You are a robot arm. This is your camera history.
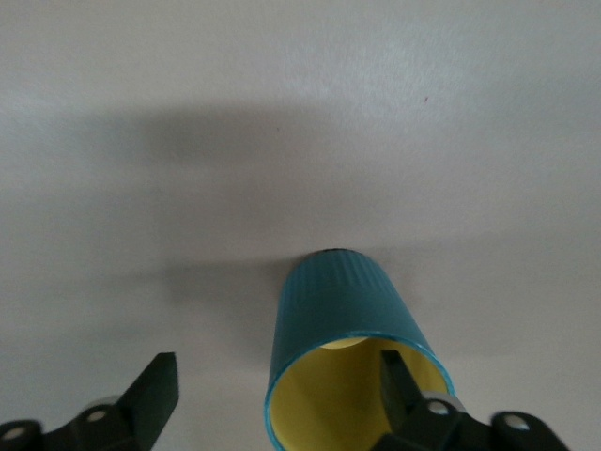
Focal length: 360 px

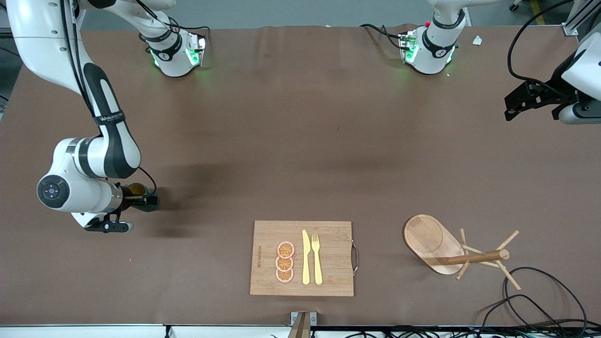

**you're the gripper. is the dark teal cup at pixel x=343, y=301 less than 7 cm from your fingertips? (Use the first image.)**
yes

